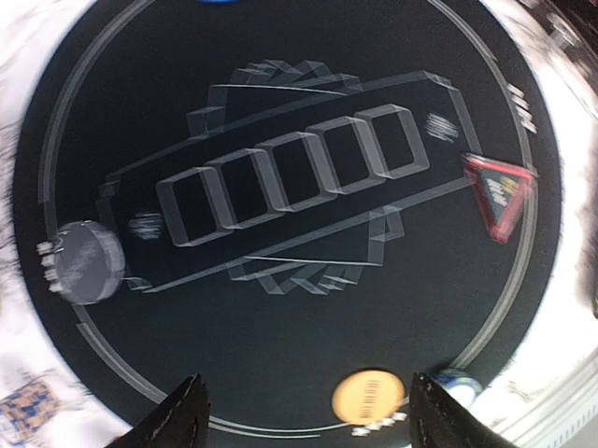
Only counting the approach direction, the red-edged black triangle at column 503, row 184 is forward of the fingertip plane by fourteen centimetres.
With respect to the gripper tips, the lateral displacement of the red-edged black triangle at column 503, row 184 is fifteen centimetres right.
